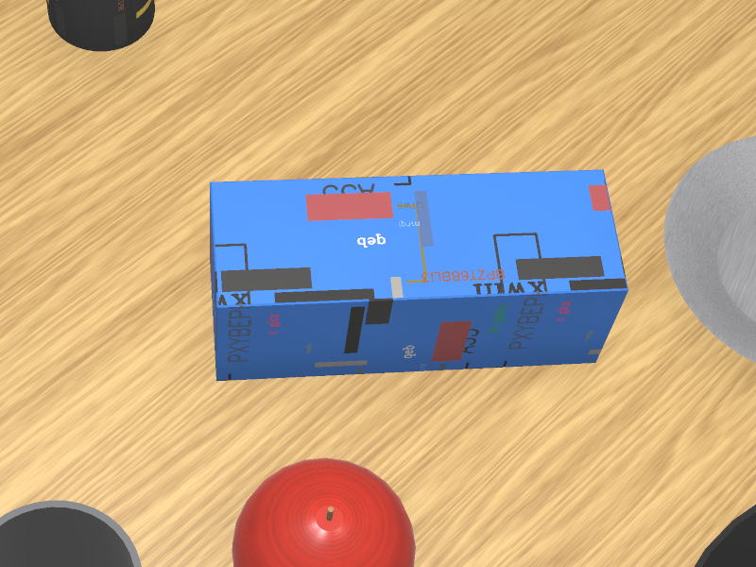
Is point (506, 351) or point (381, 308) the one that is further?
point (506, 351)

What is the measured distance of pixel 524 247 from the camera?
77.1cm

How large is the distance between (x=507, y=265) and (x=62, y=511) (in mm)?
245

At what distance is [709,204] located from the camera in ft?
2.87

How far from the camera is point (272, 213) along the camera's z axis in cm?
76.8

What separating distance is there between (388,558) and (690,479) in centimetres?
18.8

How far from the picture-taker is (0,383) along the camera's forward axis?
794 mm

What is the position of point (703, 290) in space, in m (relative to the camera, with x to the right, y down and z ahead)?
(0.173, 0.004, 0.844)

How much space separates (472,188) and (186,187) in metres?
0.17

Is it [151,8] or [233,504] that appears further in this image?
[151,8]

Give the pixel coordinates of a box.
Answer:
(412, 273)

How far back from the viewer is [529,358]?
0.82 meters

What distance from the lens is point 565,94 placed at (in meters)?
0.92

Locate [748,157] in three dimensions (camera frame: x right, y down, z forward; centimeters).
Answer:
(20.7, -7.1, 88.6)

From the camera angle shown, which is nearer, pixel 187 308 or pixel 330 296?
pixel 330 296

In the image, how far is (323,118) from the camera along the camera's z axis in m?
0.90

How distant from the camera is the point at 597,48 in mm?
939

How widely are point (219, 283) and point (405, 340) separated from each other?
102 millimetres
